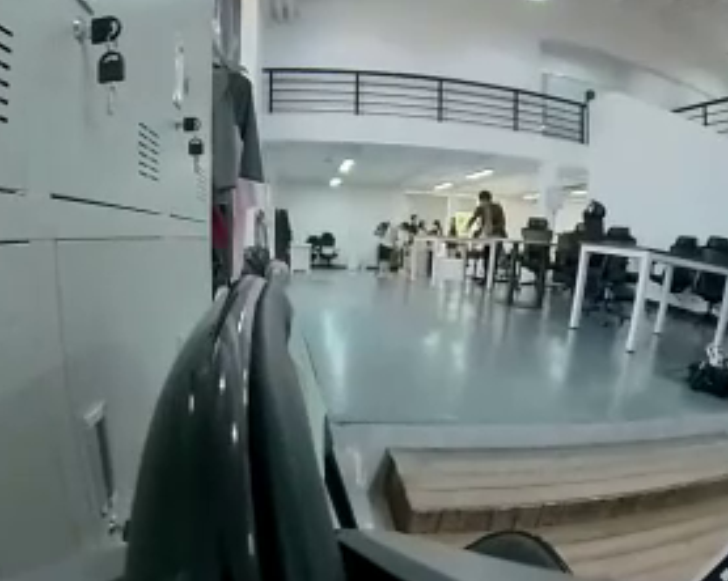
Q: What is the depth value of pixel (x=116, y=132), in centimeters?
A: ~31.4 centimeters
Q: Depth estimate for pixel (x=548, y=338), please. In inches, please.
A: ~116.8 inches
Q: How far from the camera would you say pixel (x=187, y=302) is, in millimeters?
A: ~602 millimeters
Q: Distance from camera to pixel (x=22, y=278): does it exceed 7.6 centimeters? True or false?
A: true
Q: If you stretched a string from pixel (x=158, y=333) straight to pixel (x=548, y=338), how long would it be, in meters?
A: ~3.027 meters
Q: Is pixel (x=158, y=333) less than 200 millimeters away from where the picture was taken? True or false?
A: false
